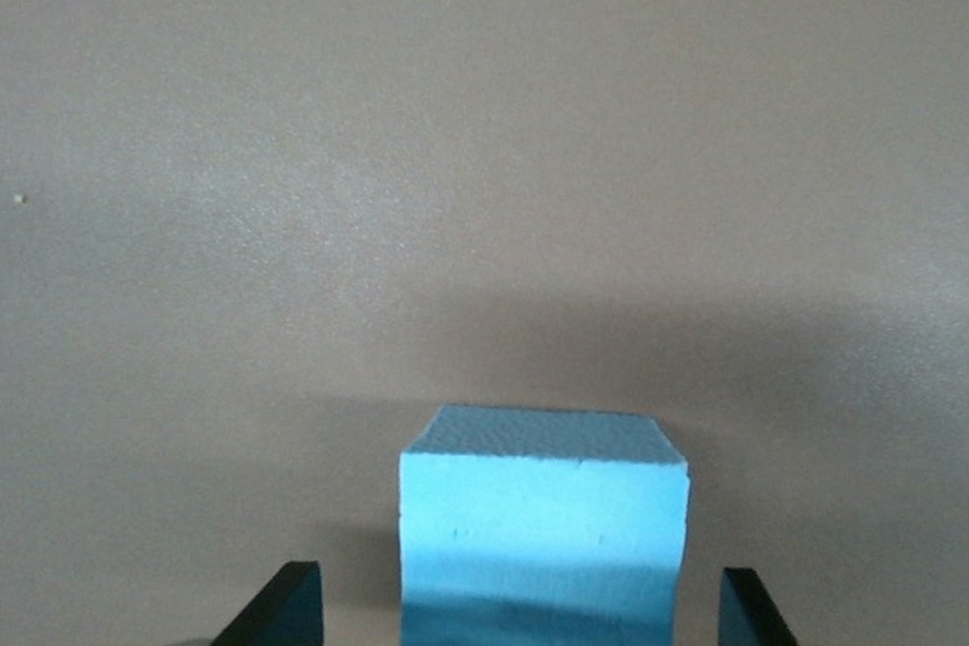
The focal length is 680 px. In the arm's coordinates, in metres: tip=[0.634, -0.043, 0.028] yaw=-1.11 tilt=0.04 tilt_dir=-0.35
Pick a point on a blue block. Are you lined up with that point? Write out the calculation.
Blue block: pixel (538, 597)
Spot straight below the gripper: (521, 607)
Error right in the picture ≈ 0.005 m
Error up in the picture ≈ 0.015 m
Picture right, in the arm's axes = (cos(yaw), sin(yaw)) = (cos(-1.11), sin(-1.11)) = (0.445, -0.896)
Picture up, in the arm's axes = (-sin(yaw), cos(yaw)) = (0.896, 0.445)
Move = error right · picture right + error up · picture up = 0.005 · (0.445, -0.896) + 0.015 · (0.896, 0.445) = (0.016, 0.002) m
Target = tip + move = (0.634, -0.043) + (0.016, 0.002) = (0.650, -0.041) m
Distance to move = √(0.016² + 0.002²) = 0.016 m
Lined up (within 0.02 m)? 0.016 < 0.02, so yes
